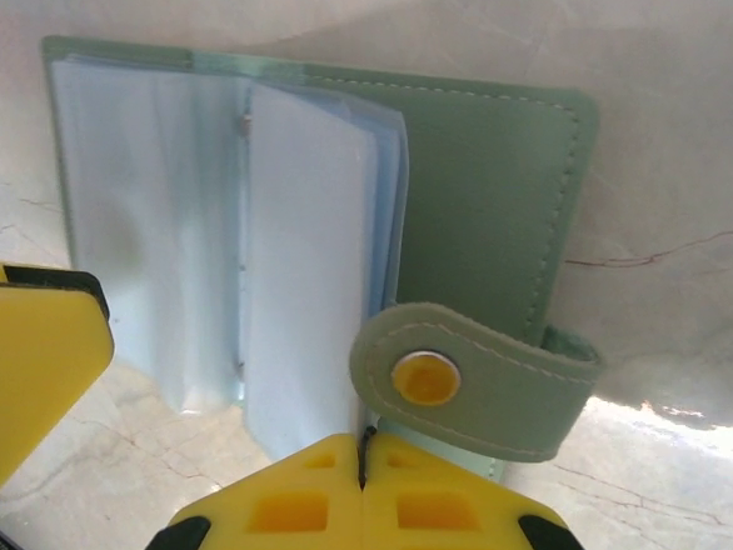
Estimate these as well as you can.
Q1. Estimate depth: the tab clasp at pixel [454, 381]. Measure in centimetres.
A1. Approx. 7.6 centimetres.

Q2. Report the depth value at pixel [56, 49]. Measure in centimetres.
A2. Approx. 15.2 centimetres.

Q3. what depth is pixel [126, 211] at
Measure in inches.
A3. Approx. 5.0 inches.

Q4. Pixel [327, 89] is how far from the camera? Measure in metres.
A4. Approx. 0.107 metres.

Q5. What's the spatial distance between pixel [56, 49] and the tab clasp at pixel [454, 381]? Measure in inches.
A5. Approx. 6.4 inches.

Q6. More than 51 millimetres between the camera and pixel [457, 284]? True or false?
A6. True.

